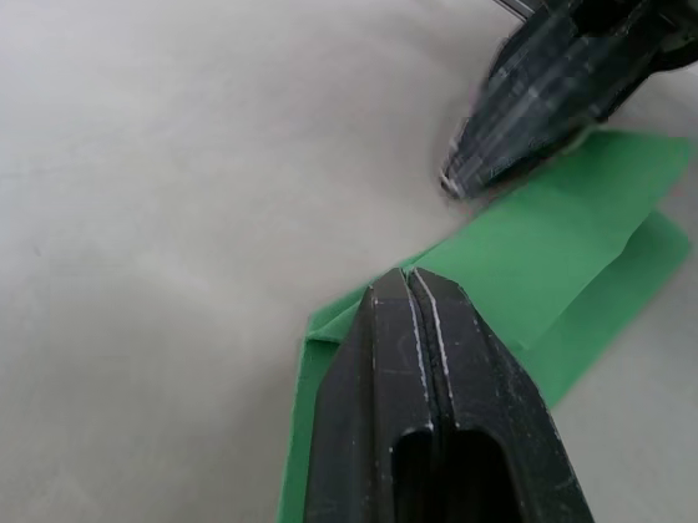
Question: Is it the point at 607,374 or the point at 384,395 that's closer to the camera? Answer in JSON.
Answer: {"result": "point at 384,395"}

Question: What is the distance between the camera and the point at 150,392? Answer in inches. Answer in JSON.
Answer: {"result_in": 3.5}

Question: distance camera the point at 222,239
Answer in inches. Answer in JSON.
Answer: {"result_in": 4.3}

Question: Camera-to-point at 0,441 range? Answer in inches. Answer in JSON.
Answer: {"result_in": 3.2}

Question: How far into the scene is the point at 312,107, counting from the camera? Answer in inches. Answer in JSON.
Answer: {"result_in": 5.4}

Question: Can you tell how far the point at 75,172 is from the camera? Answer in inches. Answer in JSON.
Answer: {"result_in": 4.4}

